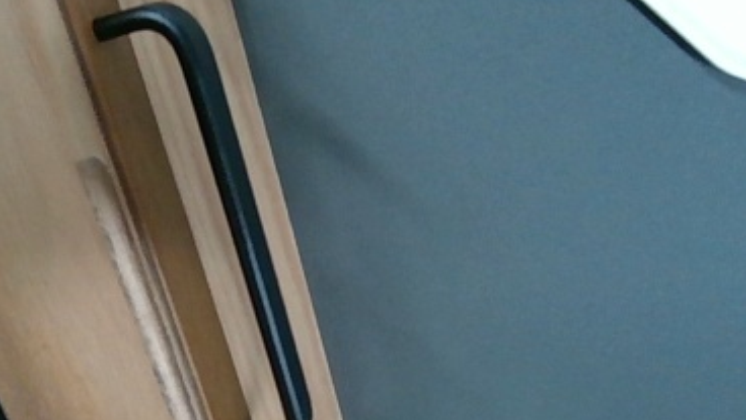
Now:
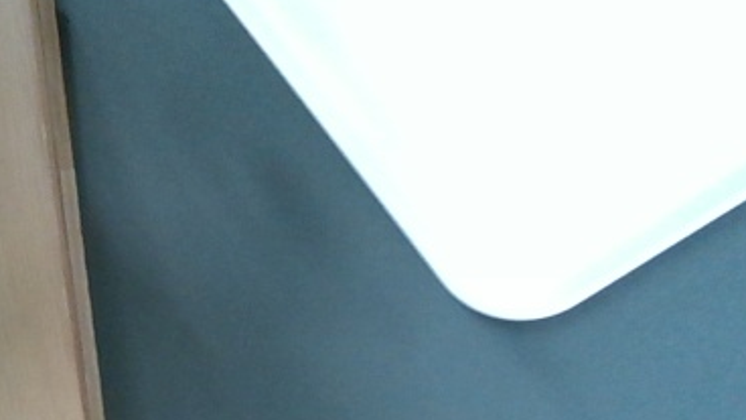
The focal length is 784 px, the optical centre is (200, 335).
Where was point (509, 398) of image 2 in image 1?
out of view
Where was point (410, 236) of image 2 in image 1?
[658, 19]
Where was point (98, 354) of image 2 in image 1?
[293, 230]
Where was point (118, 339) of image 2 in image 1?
[314, 210]
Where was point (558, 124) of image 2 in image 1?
out of view
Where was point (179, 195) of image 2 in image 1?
[369, 38]
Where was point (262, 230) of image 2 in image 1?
[473, 54]
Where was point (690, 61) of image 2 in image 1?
out of view
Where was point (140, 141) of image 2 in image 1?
out of view
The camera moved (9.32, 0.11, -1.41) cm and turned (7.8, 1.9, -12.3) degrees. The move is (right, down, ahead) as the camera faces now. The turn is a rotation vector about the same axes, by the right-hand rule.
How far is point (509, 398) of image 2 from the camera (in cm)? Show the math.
In image 1: out of view, so can't triangulate
Estimated depth ≈ 32.9 cm
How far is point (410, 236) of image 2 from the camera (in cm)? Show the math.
In image 1: (658, 19)
Lens distortion: small
With the camera's turn undone = (658, 19) rotated by (-7.8, -1.9, 12.3) degrees = (651, 236)
Parallax in x = 651 − 410 = 241 px
Pixels from centre = 651 − 200 = 451 px
Depth = (focal length × move right − pixels from centre × move ahead) / parallax = (784 × 9.32 − 451 × (-1.41)) / 241 = (7306.88 − (-635.91)) / 241 = 7942.79 / 241 = 33.0 cm
